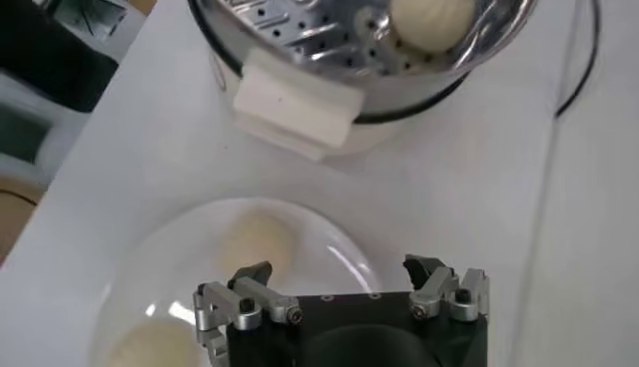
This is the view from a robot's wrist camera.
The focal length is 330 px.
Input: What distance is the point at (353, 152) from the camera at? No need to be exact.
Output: 0.43 m
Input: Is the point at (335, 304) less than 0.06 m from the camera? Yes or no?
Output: no
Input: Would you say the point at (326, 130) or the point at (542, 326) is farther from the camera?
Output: the point at (542, 326)
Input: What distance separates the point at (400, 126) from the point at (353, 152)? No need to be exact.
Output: 0.09 m
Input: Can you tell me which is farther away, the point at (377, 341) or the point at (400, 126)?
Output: the point at (400, 126)
